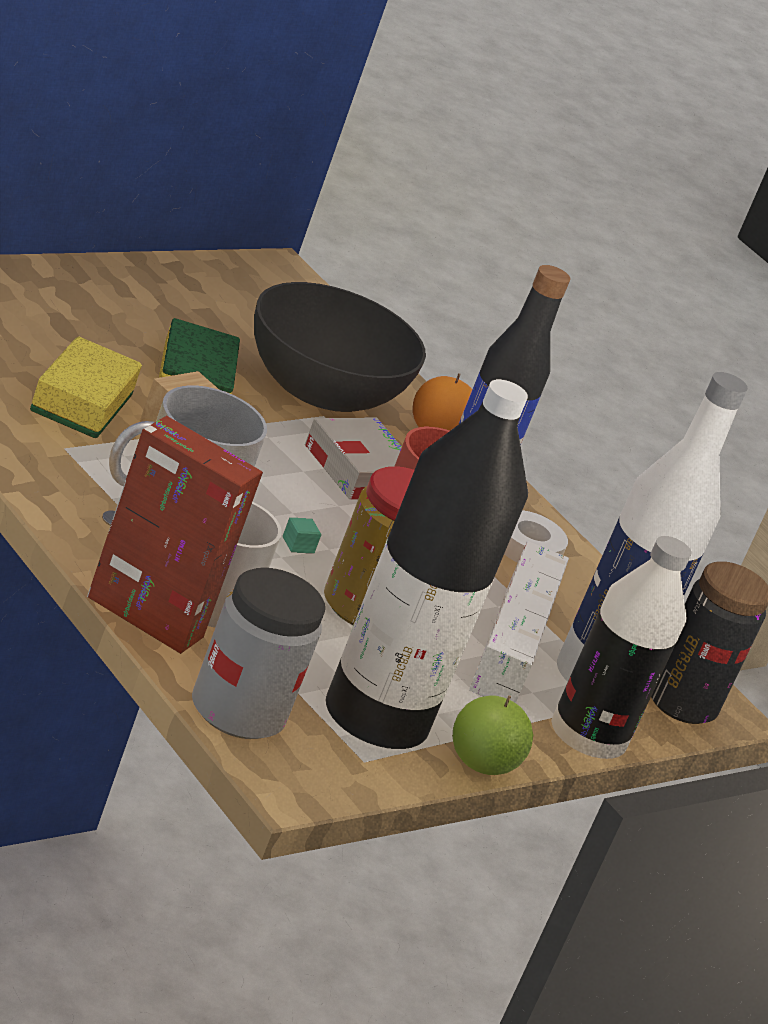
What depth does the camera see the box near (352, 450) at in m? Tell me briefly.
Depth: 2.54 m.
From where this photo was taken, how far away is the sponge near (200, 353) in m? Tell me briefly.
About 2.61 m from the camera.
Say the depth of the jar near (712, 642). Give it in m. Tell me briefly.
It's roughly 2.34 m from the lens.
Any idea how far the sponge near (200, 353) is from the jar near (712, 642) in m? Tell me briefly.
Close to 0.58 m.
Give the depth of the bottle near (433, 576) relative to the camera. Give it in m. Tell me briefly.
2.13 m or so.
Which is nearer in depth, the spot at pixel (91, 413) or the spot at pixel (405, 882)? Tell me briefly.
The spot at pixel (91, 413) is closer to the camera.
